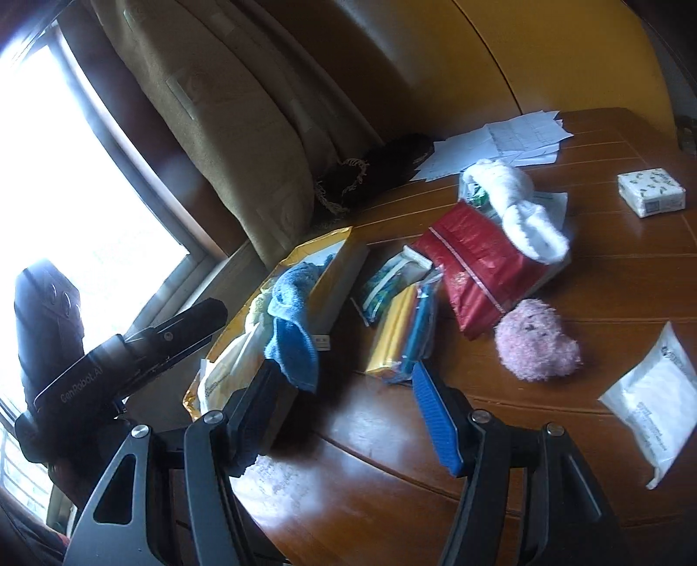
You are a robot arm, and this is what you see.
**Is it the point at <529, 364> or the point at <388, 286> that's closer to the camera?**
Between the point at <529, 364> and the point at <388, 286>, the one that comes first in depth is the point at <529, 364>.

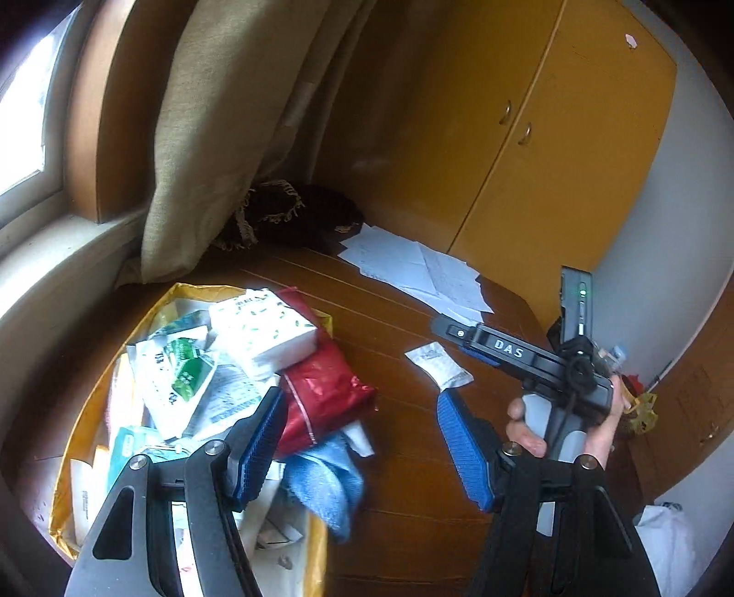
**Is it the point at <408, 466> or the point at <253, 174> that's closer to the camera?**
Between the point at <408, 466> and the point at <253, 174>, the one that comes first in depth is the point at <408, 466>.

